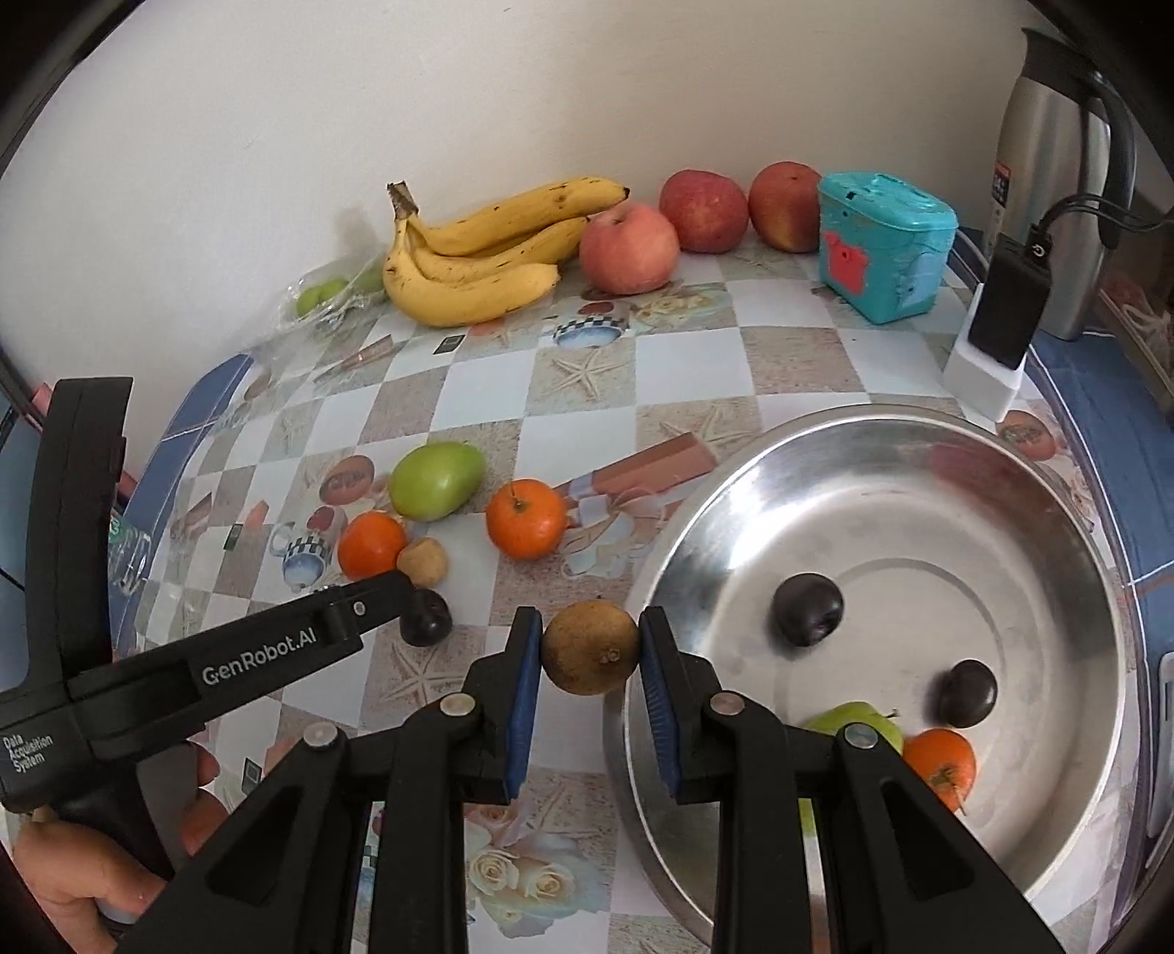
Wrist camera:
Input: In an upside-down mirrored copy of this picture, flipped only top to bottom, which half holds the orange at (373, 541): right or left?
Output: left
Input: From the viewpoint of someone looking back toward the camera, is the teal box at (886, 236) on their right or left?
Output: left
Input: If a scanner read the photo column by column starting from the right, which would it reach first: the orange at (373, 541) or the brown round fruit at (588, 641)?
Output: the brown round fruit
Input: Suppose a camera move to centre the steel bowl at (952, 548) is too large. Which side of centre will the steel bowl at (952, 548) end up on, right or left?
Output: left
